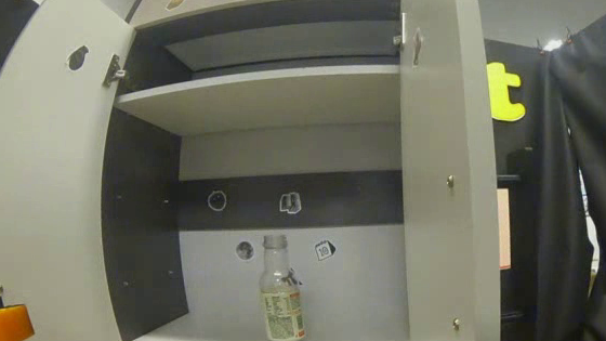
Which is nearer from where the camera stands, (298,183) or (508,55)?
(298,183)

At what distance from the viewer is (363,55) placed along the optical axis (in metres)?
0.623

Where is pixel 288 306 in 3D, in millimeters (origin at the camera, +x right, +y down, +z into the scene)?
(-30, 204, 437)

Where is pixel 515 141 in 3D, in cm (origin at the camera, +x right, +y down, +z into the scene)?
(66.8, -12.7, 94.8)

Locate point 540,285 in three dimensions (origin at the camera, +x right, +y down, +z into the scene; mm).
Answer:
(715, 401, 815)

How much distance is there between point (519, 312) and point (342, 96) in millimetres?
902

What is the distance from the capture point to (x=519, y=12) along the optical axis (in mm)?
1210

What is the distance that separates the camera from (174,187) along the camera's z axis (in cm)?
68.7

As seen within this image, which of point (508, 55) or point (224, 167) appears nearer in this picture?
point (224, 167)

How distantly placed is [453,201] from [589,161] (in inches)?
39.87

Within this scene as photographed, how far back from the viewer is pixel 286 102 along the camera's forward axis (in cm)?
52.0

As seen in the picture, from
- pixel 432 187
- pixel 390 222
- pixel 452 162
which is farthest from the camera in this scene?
pixel 390 222

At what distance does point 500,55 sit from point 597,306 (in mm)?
1083

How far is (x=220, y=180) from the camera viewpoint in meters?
0.680

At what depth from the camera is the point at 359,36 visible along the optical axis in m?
0.550

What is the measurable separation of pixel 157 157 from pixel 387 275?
50.9cm

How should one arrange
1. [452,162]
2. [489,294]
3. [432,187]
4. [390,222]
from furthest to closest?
[390,222]
[432,187]
[452,162]
[489,294]

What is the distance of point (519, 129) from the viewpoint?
3.143 ft

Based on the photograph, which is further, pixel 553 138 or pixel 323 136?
pixel 553 138

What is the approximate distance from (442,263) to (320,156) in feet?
1.513

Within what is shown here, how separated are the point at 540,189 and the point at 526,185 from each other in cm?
5.6

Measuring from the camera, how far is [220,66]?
2.200 feet

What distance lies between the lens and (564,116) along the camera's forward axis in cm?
92.9
